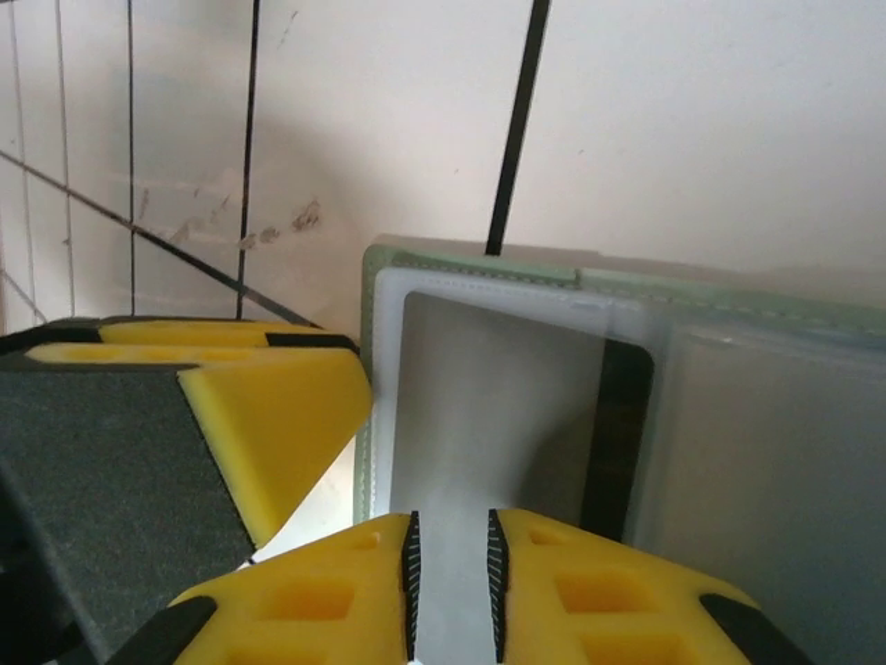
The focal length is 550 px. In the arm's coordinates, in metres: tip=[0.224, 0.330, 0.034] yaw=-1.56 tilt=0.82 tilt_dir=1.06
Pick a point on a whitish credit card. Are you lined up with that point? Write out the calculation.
Whitish credit card: at (485, 402)
Spot straight below the gripper: (523, 505)
Error right in the image ≈ -0.009 m
Error up in the image ≈ 0.020 m
Image right, in the arm's axes = (cos(yaw), sin(yaw)) = (cos(-1.56), sin(-1.56)) = (0.011, -1.000)
Image up, in the arm's axes = (-sin(yaw), cos(yaw)) = (1.000, 0.011)
Move = error right × image right + error up × image up = -0.009 × (0.011, -1.000) + 0.020 × (1.000, 0.011) = (0.020, 0.009) m
New position = tip + move = (0.224, 0.330) + (0.020, 0.009) = (0.244, 0.339) m
Length of the move = √(0.020² + 0.009²) = 0.022 m
Lined up (within 0.02 m)? 0.022 ≥ 0.02, so no
